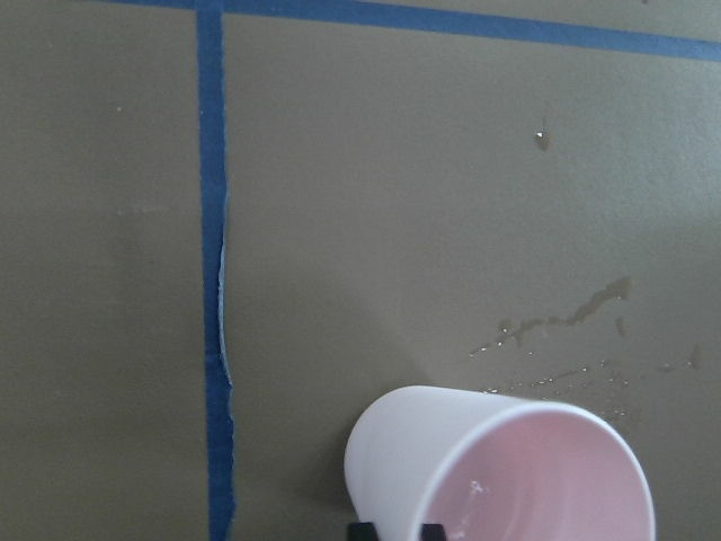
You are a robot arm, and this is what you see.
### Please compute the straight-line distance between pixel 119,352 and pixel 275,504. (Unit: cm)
~8.2 cm

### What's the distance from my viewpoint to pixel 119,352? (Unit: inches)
~7.5 in

